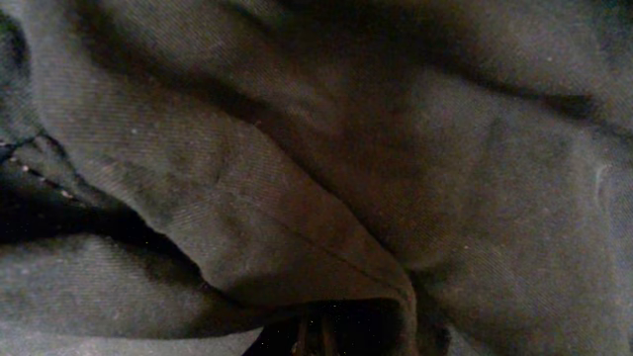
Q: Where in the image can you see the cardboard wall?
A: The camera can't see the cardboard wall from here.
Q: Quick one: depth of the point at column 46, row 167?
A: Around 0.076m.
Q: Locate the black fabric and estimate the distance from the camera (metres).
A: column 297, row 198, 0.080m
